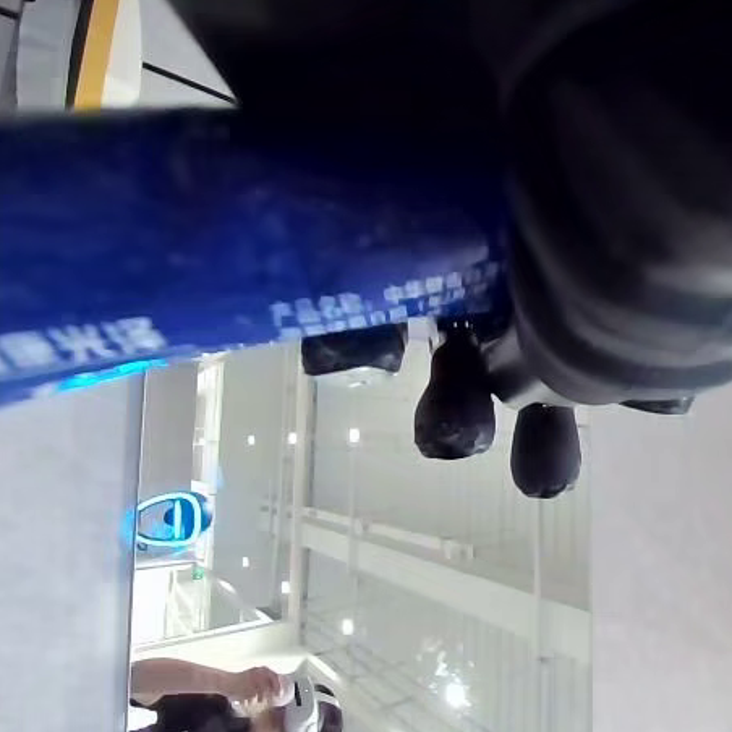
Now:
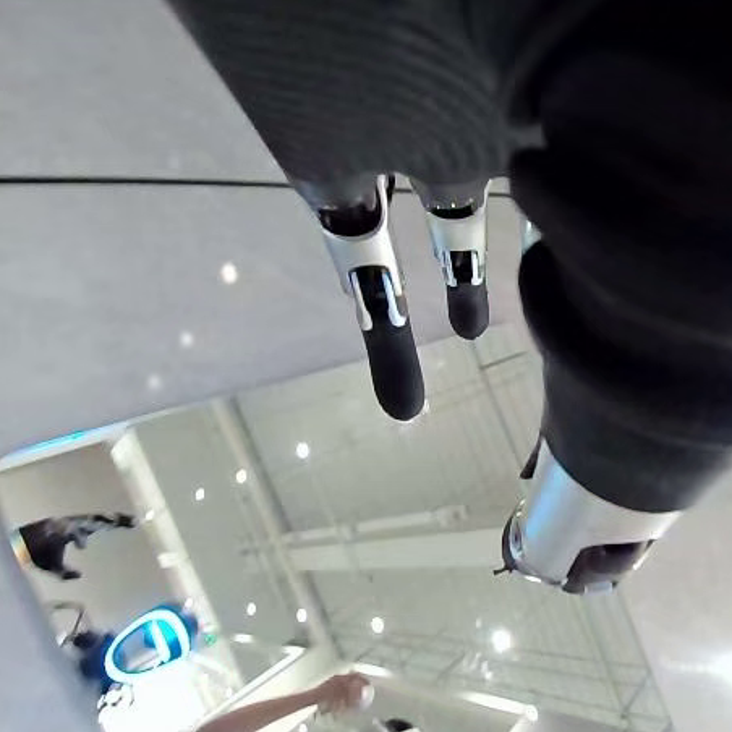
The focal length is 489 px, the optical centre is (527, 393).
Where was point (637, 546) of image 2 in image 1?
moved
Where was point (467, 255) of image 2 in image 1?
moved
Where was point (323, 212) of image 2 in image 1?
on the gripper
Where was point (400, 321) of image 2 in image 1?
moved
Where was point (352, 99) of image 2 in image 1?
moved
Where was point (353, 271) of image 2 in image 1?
moved
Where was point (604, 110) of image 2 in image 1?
on the gripper
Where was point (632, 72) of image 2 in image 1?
on the gripper
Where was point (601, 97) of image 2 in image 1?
on the gripper
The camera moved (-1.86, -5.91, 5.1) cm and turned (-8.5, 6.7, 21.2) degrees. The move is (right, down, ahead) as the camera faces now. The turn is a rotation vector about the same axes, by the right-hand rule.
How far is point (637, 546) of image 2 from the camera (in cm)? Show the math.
In image 1: it moved, so can't triangulate
Estimated depth ≈ 18.3 cm
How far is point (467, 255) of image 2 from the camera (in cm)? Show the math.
In image 1: it moved, so can't triangulate
Estimated depth ≈ 15.6 cm
